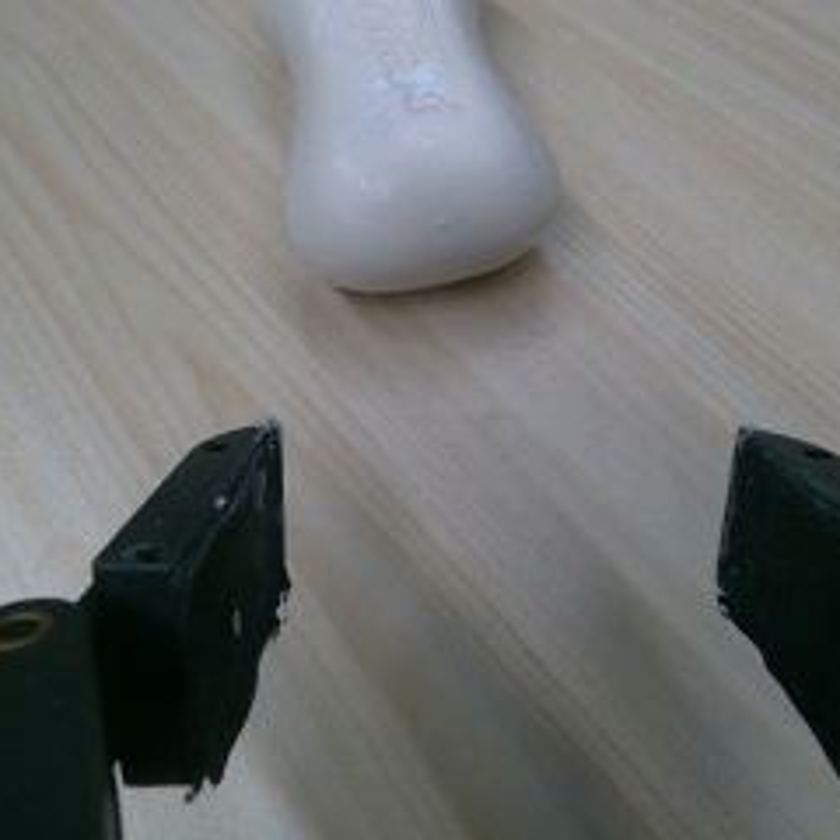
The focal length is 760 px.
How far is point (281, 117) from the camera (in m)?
0.172
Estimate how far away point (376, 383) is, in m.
0.146
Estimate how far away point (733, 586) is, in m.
0.095
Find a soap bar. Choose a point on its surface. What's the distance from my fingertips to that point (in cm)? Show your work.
Where the fingertips would meet: at (489, 463), depth ≈ 11.2 cm
Soap bar: at (414, 148), depth ≈ 13.1 cm
Ahead = object depth − fingertip depth = 13.1 − 11.2 = 1.9 cm
Right of the fingertips ≈ -1.1 cm
Down from the fingertips ≈ -5.3 cm
Straight-line distance = √(ahead² + right² + down²) = √(1.9² + (-1.1)² + (-5.3)²) = 5.7 cm
